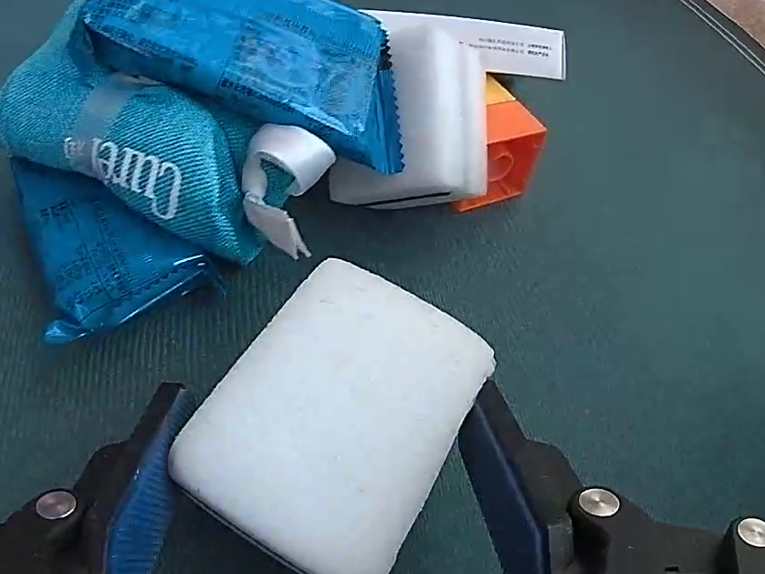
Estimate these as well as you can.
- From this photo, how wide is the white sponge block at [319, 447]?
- 4.3 centimetres
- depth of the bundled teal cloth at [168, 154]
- 14.0 centimetres
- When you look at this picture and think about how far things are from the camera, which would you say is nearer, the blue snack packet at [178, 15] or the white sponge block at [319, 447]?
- The white sponge block
